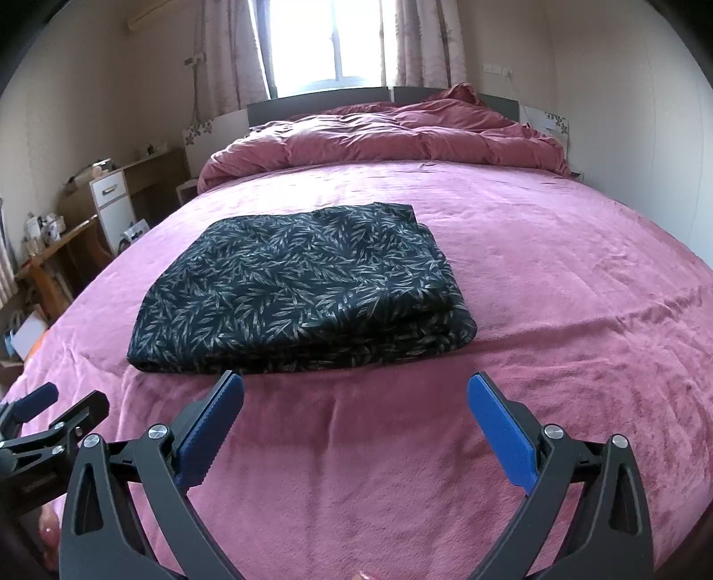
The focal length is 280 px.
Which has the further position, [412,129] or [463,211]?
[412,129]

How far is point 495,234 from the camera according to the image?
0.368 m

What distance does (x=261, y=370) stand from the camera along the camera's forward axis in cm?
19.9

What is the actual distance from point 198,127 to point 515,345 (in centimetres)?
220.6

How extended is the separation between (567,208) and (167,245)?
0.898m

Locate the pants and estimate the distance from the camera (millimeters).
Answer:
(303, 286), 216 millimeters

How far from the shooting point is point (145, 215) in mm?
1493

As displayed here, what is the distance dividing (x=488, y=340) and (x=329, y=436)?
146 mm

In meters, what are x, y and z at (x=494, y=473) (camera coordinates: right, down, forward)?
(0.085, 0.106, 0.128)

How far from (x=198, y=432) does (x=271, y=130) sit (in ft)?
4.289

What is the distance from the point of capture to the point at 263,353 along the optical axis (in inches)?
7.00

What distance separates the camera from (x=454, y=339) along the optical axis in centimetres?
19.2

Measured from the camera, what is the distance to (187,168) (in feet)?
5.469

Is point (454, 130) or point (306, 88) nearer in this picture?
point (454, 130)

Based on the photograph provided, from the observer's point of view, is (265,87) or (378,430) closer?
(378,430)

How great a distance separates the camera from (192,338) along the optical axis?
18.3 centimetres

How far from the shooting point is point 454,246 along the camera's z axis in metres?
0.341

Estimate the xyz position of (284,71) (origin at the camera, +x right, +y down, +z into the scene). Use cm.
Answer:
(-50.4, -164.6, 142.4)
